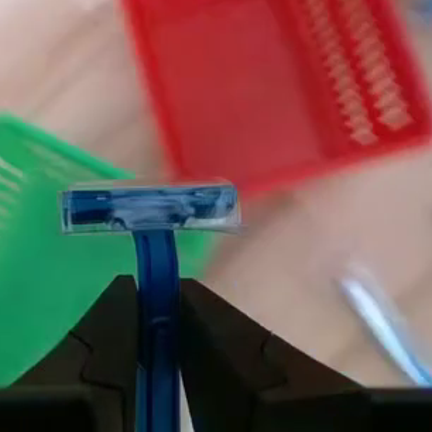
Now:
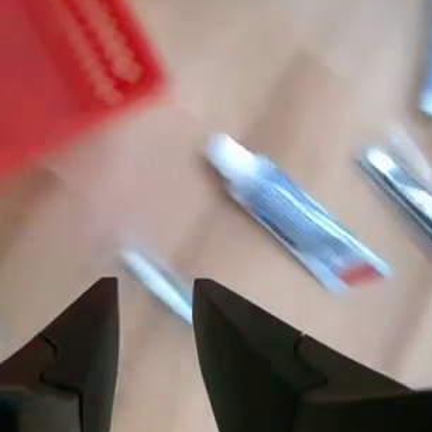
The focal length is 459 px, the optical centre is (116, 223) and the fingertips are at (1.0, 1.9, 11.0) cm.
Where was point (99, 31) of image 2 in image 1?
[374, 82]
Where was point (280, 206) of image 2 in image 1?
out of view
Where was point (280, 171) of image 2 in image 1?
out of view
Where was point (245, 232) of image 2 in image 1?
out of view
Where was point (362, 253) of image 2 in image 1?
out of view
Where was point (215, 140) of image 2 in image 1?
out of view
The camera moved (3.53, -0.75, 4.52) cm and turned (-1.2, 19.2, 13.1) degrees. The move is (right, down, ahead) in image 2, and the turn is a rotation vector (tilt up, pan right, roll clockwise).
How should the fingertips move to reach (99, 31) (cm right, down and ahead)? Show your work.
In image 1: (374, 82)
Lens distortion: small
With the camera's turn undone = (374, 82) rotated by (1.2, -19.2, -13.1) degrees = (166, 54)
Parallax in x = 166 - 99 = 67 px
Pixels from centre = 166 - 116 = 50 px
Depth = (focal length · move right - pixels from centre · move ahead) / parallax = (459 · 3.53 - 50 · 4.52) / 67 = (1620.27 - 226) / 67 = 1394.27 / 67 = 20.8 cm
Right of the camera = (x - centre x) · depth / focal length = (99 - 116) · 20.8 / 459 = -0.8 cm
Down from the camera = (y - centre y) · depth / focal length = (31 - 223) · 20.8 / 459 = -8.7 cm
Offset = (right, down, depth) - fingertips = (-0.8, -8.7, 20.8) - (1.0, 1.9, 11.0) = (-1.8, -10.6, 9.8) cm
Between the fingers? no
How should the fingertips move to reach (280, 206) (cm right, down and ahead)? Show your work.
In image 1: out of view, so can't triangulate
Depth ≈ 21.8 cm
Right of the camera = (x - centre x) · depth / focal length = (280 - 116) · 21.8 / 459 = 7.8 cm
Down from the camera = (y - centre y) · depth / focal length = (206 - 223) · 21.8 / 459 = -0.8 cm
Offset = (right, down, depth) - fingertips = (7.8, -0.8, 21.8) - (1.0, 1.9, 11.0) = (6.8, -2.7, 10.8) cm
Between the fingers? no
